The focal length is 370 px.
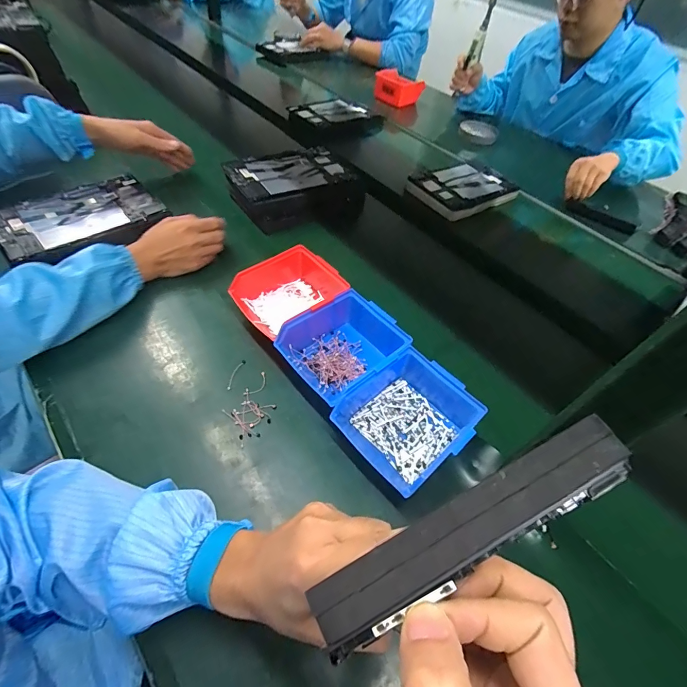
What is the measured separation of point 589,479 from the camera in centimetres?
15.7

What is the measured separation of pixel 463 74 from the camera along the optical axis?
1.058 meters

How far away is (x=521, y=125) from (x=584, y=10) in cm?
32.8

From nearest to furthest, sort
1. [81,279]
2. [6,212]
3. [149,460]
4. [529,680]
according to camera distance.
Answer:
[529,680]
[149,460]
[81,279]
[6,212]

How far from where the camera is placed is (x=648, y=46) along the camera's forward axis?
2.935 ft

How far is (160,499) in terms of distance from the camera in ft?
0.969

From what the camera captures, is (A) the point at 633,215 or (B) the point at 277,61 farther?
(B) the point at 277,61

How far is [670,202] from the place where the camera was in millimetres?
956

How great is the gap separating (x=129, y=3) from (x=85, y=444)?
240.8 cm

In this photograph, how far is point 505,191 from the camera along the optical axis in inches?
34.06

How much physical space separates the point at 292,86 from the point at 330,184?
1.234 m

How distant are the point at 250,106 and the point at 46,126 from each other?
2.318 ft

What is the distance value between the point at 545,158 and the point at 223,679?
1.416m

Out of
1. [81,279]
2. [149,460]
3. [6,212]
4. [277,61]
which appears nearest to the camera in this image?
[149,460]

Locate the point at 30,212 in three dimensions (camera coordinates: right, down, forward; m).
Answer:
(-0.521, -0.218, 0.614)

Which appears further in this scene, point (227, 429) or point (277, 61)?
point (277, 61)

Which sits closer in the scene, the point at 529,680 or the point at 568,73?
the point at 529,680

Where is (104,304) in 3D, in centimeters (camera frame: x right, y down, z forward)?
(-32.1, -5.3, 49.6)

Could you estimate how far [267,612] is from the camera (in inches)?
9.60

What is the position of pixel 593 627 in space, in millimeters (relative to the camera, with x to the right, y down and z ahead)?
(242, 275, 358)

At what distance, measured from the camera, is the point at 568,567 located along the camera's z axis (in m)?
0.385

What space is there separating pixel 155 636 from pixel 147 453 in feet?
0.560

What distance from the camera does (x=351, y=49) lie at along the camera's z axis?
1411 mm
